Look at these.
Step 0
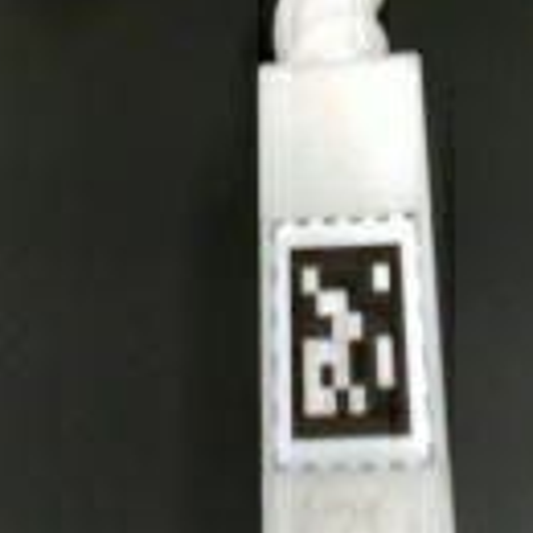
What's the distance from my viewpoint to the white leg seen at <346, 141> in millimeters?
Roughly 116 mm from the viewpoint.
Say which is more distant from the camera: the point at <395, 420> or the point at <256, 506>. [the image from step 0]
The point at <256, 506> lies farther out.
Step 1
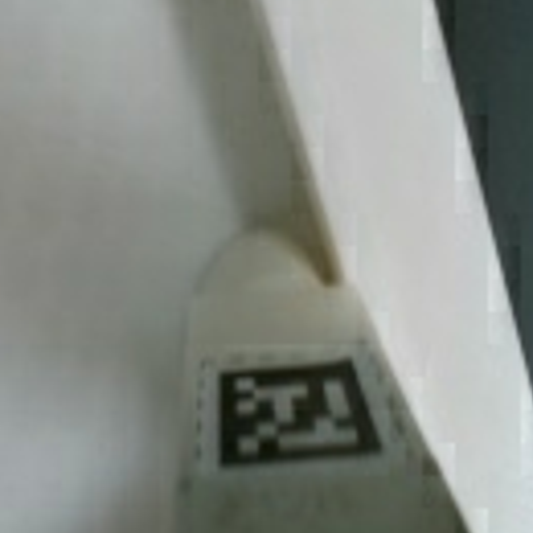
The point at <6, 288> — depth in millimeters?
Roughly 143 mm from the viewpoint.
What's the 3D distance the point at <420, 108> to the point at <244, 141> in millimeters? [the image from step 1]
The distance is about 41 mm.
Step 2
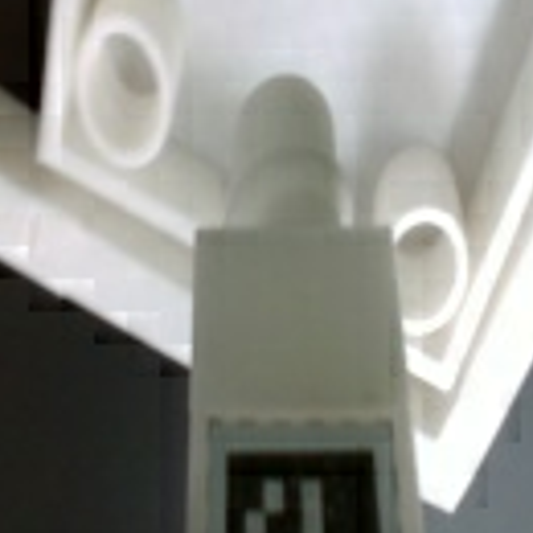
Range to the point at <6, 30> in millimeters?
About 250 mm.
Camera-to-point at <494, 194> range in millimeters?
That's 240 mm.
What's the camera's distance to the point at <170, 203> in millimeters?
The depth is 238 mm.
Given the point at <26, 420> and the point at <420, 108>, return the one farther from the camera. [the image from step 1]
Farther: the point at <26, 420>
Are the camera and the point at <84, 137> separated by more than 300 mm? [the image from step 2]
No.
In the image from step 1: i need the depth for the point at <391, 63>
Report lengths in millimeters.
Close to 118 mm.
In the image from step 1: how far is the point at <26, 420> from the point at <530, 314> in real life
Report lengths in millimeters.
Close to 121 mm.
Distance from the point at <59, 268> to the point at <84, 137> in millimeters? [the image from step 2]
It comes to 32 mm.
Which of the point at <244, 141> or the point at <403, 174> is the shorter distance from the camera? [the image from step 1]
I'd say the point at <403, 174>.
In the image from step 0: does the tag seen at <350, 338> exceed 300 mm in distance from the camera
No.
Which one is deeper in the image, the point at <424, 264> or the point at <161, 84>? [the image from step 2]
The point at <424, 264> is further away.
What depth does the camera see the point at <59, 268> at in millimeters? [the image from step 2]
Roughly 247 mm from the viewpoint.
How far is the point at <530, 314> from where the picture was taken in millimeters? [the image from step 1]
It's about 160 mm away.
